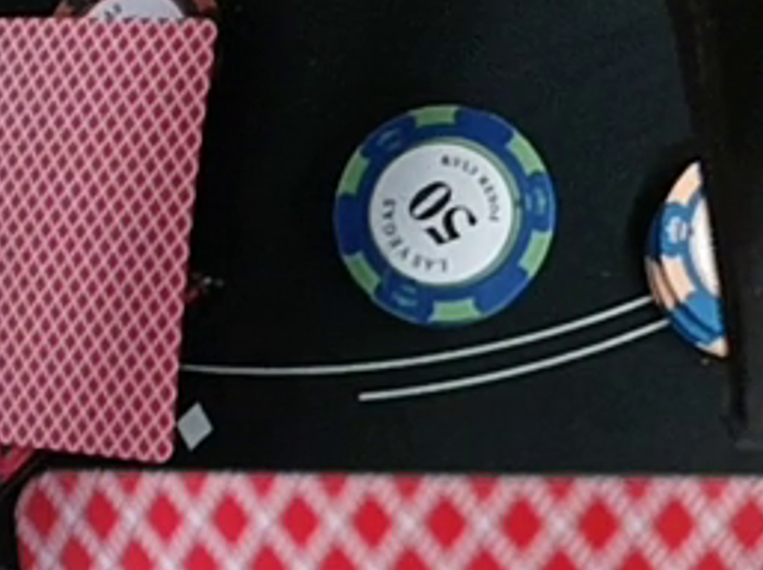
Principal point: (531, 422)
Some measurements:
Camera-frame coordinates of the chip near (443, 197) (x forward, y right, z up), in centimeters?
Answer:
(18.0, -1.6, 4.0)
The camera defines the axes x forward, y right, z up. What's the position of the red-backed card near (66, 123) relative to it in centimeters?
Answer:
(18.3, -9.3, 6.0)
